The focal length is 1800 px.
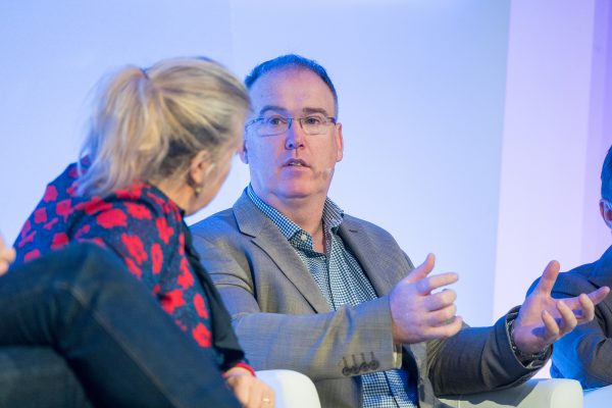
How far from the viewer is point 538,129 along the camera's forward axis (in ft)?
26.6

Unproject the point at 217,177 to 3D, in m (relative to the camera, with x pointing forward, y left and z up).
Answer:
(3.23, 0.16, 0.05)

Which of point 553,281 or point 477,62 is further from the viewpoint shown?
point 477,62

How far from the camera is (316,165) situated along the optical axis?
523 centimetres

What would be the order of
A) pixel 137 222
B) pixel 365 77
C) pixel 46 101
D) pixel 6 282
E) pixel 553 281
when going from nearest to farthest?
pixel 6 282 → pixel 137 222 → pixel 553 281 → pixel 46 101 → pixel 365 77

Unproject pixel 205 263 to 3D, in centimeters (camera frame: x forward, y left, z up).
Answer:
(466, 26, -15)

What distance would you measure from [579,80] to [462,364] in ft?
11.9

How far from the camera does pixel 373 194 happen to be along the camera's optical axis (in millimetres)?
7297

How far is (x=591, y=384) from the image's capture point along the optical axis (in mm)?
5109

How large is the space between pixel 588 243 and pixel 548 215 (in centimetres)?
36

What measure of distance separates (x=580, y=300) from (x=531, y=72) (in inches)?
147

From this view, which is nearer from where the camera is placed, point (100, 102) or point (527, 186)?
point (100, 102)

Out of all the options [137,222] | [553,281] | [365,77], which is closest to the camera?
[137,222]

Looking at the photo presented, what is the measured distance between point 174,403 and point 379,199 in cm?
497

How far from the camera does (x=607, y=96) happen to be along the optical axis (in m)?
8.52

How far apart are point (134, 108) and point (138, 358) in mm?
700

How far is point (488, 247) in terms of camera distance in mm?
7844

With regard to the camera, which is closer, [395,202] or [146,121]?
[146,121]

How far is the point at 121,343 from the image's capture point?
2.34 m

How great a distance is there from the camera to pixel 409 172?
296 inches

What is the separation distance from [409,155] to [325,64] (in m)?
0.67

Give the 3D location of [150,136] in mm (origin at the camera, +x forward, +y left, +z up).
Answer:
(2943, 254, 111)

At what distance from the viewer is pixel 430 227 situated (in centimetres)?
759
